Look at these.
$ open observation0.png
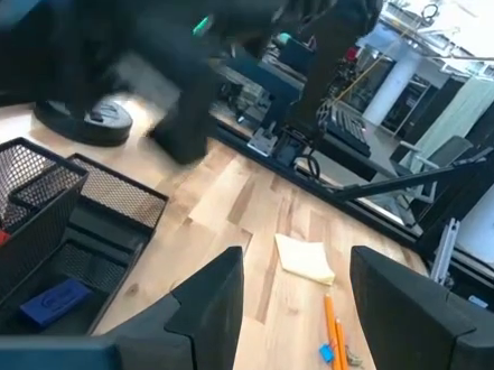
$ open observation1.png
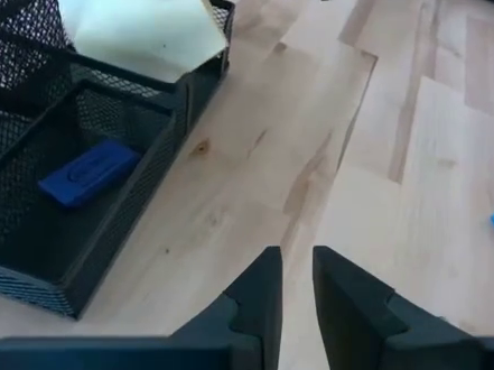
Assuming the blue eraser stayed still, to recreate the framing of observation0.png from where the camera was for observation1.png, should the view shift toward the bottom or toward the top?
toward the top
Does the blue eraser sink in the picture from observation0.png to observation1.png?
no
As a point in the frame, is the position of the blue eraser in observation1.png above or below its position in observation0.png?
above
